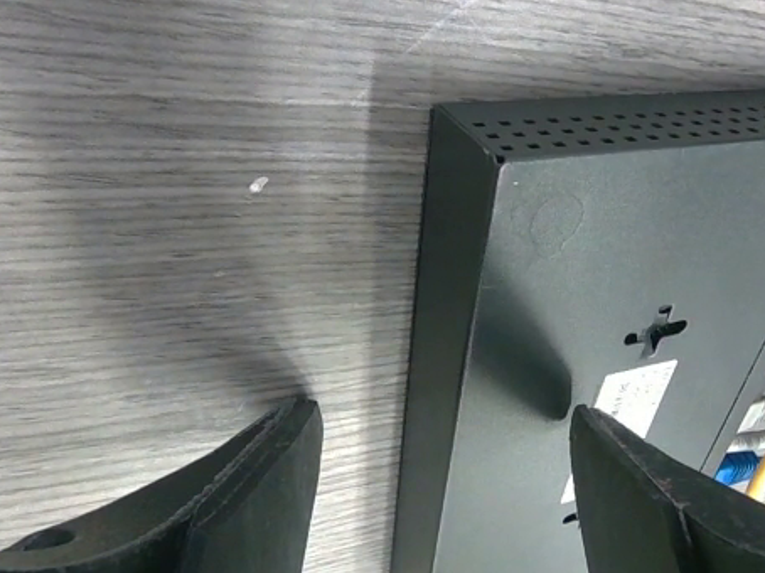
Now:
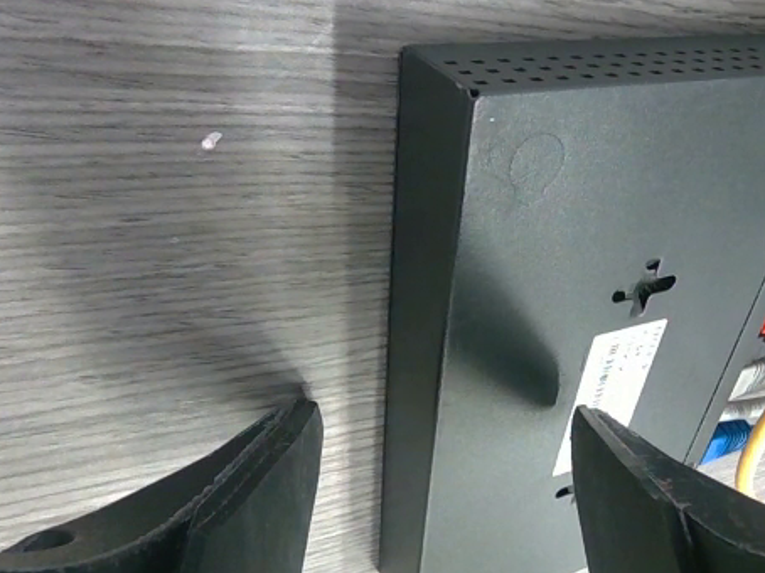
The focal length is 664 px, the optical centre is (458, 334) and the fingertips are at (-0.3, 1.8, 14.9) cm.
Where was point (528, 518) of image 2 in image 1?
[536, 540]
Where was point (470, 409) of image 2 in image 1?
[486, 436]
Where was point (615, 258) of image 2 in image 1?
[629, 305]
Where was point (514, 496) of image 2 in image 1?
[524, 519]
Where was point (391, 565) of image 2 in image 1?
out of view
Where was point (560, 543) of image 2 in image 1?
[566, 565]
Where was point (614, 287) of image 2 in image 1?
[626, 331]
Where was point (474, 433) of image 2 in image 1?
[488, 459]
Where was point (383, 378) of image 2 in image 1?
[403, 401]
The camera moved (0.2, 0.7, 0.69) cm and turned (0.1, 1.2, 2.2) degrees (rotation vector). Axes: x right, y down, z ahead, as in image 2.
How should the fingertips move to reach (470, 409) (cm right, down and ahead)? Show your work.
In image 1: (486, 436)
Lens distortion: small
With the camera's turn undone = (486, 436) rotated by (-0.1, -1.2, -2.2) degrees = (476, 436)
Disparity in y = 436 - 409 = 27 px
Pixels from centre = 436 - 334 = 102 px
Depth = (focal length * move down - pixels from centre * move ahead) / disparity = (664 * 0.7 - 102 * 0.69) / 27 = (464.8 - 70.38) / 27 = 394.42 / 27 = 14.6 cm
Right of the camera = (x - centre x) * depth / focal length = (470 - 458) * 14.6 / 664 = 0.3 cm
Down from the camera = (y - centre y) * depth / focal length = (409 - 334) * 14.6 / 664 = 1.6 cm
From the fingertips = (right, down, depth) - fingertips = (0.3, 1.6, 14.6) - (-0.3, 1.8, 14.9) = (0.6, -0.2, -0.3) cm
Between the fingers? yes
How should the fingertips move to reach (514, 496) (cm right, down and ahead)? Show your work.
In image 1: (524, 519)
Lens distortion: small
With the camera's turn undone = (524, 519) rotated by (-0.1, -1.2, -2.2) degrees = (517, 517)
Disparity in y = 517 - 496 = 21 px
Pixels from centre = 517 - 334 = 183 px
Depth = (focal length * move down - pixels from centre * move ahead) / disparity = (664 * 0.7 - 183 * 0.69) / 21 = (464.8 - 126.27) / 21 = 338.53 / 21 = 16.1 cm
Right of the camera = (x - centre x) * depth / focal length = (514 - 458) * 16.1 / 664 = 1.4 cm
Down from the camera = (y - centre y) * depth / focal length = (496 - 334) * 16.1 / 664 = 3.9 cm
From the fingertips = (right, down, depth) - fingertips = (1.4, 3.9, 16.1) - (-0.3, 1.8, 14.9) = (1.7, 2.1, 1.2) cm
Between the fingers? no
